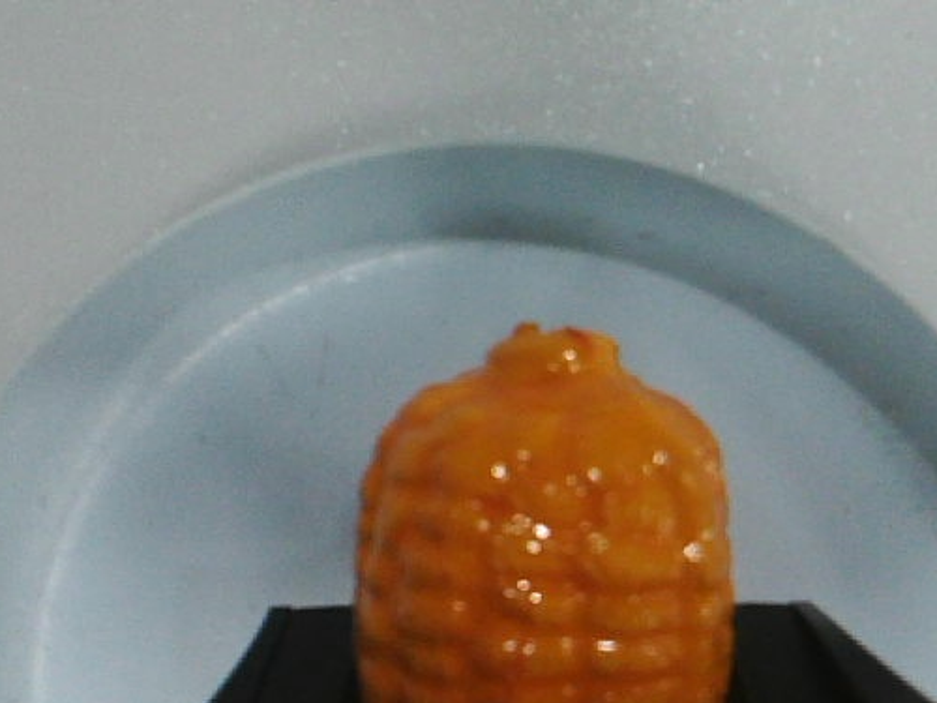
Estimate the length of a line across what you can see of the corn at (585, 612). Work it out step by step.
True size ≈ 4.0 cm
Edges: (356, 612), (731, 612)
Apparent size = 731 − 356 = 375 px
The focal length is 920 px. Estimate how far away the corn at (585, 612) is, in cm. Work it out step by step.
Distance from the camera = focal length × true size / apparent size = 920 × 4.0 / 375 = 9.8 cm
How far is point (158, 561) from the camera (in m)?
0.159
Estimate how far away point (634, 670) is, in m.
0.091
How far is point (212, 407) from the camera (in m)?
0.158
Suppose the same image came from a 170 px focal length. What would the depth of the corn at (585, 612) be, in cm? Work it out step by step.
Distance from the camera = focal length × true size / apparent size = 170 × 4.0 / 375 = 1.8 cm
